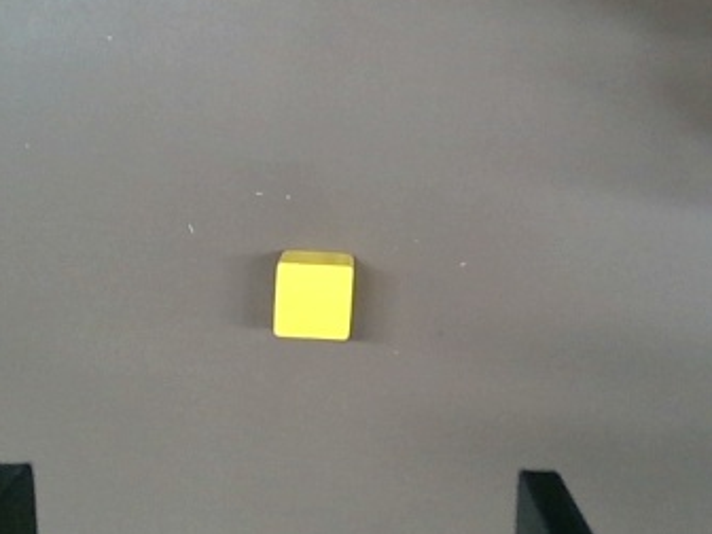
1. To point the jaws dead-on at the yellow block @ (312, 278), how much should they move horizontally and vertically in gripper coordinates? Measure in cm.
0.2 centimeters to the left; 3.8 centimeters down
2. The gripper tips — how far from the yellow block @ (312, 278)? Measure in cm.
roughly 36.2 centimeters
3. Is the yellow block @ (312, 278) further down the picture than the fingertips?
no
